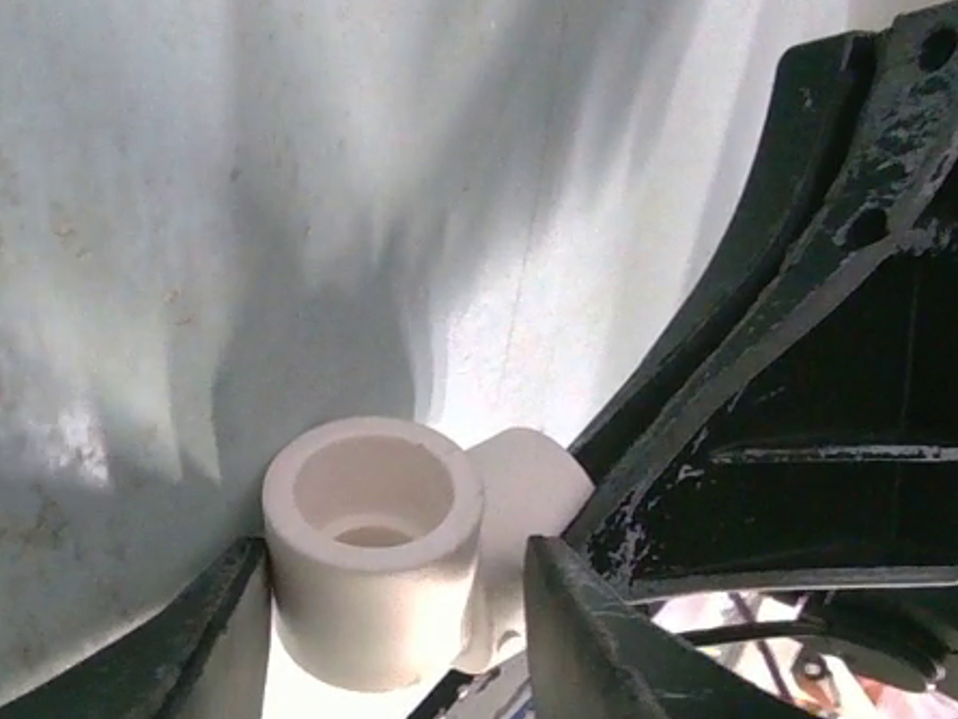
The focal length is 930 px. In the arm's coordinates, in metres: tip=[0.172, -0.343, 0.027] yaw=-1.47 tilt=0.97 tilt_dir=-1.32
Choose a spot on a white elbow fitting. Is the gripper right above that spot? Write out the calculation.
White elbow fitting: pixel (401, 515)
Going straight down, the gripper lands at: (402, 553)
Offset right in the picture: about 0.007 m
Offset up in the picture: about 0.000 m
Picture right, in the arm's axes = (cos(yaw), sin(yaw)) = (cos(-1.47), sin(-1.47)) = (0.101, -0.995)
Picture up, in the arm's axes = (-sin(yaw), cos(yaw)) = (0.995, 0.101)
Move = offset right * picture right + offset up * picture up = 0.007 * (0.101, -0.995) + 0.000 * (0.995, 0.101) = (0.001, -0.007) m
New position = tip + move = (0.172, -0.343) + (0.001, -0.007) = (0.173, -0.350) m
Length of the move = sqrt(0.001^2 + (-0.007)^2) = 0.007 m
Lined up (within 0.02 m)? 0.007 < 0.02, so yes
